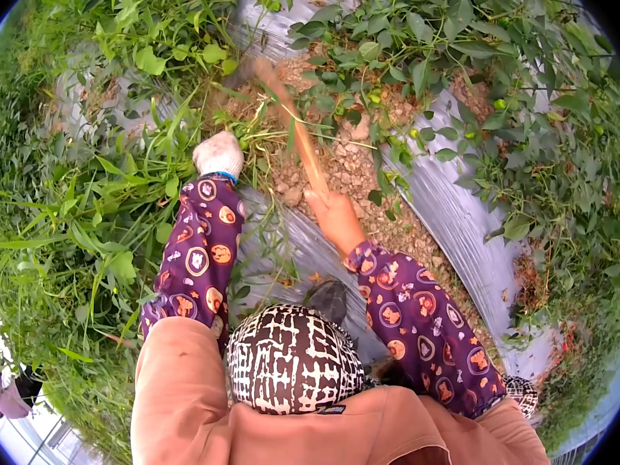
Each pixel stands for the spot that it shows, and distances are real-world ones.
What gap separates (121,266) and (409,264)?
1.448 ft

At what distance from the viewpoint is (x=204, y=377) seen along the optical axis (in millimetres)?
170

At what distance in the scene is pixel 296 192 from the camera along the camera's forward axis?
1.692ft

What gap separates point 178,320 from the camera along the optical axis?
20.5cm

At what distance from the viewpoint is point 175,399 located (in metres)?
0.140

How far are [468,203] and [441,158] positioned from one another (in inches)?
6.07

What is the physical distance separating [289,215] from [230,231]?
21.0 centimetres

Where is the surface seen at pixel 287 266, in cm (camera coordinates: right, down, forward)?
(-4.7, 7.4, 50.8)

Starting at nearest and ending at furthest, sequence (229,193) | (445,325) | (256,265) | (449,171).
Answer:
(445,325) → (229,193) → (449,171) → (256,265)

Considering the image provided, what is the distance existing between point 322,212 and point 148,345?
0.324 metres

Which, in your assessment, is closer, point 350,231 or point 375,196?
point 350,231

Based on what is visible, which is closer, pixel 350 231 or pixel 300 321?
pixel 300 321

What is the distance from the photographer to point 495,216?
1.399ft

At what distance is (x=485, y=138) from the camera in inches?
14.49

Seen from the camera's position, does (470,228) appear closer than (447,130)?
No

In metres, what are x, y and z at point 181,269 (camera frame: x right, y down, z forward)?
(-0.160, 0.046, 0.264)

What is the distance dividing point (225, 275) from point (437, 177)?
0.426 meters

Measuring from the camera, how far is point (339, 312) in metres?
0.538

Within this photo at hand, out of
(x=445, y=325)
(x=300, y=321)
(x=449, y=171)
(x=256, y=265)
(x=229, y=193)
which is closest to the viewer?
(x=300, y=321)

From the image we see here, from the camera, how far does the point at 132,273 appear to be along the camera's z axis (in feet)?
0.952

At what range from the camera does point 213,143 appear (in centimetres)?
42.0

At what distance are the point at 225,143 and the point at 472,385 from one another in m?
0.545

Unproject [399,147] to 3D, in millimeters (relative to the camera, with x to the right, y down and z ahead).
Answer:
(170, -160, 407)
